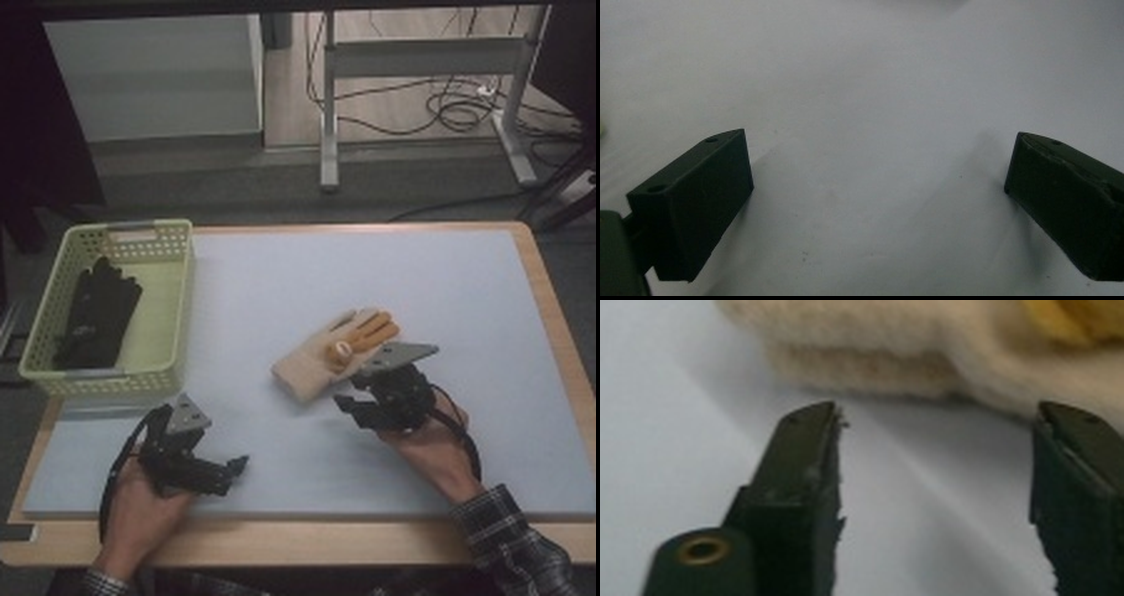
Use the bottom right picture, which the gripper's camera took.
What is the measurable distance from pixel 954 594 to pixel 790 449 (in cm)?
6.3

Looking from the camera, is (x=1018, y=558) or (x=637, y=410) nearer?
(x=1018, y=558)

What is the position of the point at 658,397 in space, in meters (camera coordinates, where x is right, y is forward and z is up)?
(-0.055, 0.165, 0.014)

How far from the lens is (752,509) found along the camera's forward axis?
0.241 ft

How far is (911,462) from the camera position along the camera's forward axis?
0.149m

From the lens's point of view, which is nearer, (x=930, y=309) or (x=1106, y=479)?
(x=1106, y=479)

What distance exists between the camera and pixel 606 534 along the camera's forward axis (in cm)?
14.6

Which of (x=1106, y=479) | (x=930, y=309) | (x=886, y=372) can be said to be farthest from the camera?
(x=886, y=372)

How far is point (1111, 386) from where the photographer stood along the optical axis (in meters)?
0.113

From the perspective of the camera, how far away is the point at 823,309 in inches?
5.06

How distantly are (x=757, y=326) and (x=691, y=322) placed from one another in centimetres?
5.0

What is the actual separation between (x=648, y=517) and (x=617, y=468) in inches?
0.68

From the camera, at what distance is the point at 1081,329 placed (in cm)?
11.5

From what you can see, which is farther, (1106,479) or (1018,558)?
(1018,558)

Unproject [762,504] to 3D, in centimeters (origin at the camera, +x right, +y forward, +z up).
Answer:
(-1.2, 7.3, -0.7)

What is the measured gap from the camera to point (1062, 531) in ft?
0.283

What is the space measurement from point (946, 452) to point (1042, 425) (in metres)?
0.058

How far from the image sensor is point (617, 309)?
0.594 ft

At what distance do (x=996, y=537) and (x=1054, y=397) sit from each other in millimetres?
39

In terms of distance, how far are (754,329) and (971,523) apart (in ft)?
0.221

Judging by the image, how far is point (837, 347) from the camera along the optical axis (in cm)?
14.1

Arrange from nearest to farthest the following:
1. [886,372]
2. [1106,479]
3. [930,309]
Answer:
[1106,479]
[930,309]
[886,372]

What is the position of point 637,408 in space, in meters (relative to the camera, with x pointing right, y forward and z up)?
(-0.061, 0.163, 0.011)
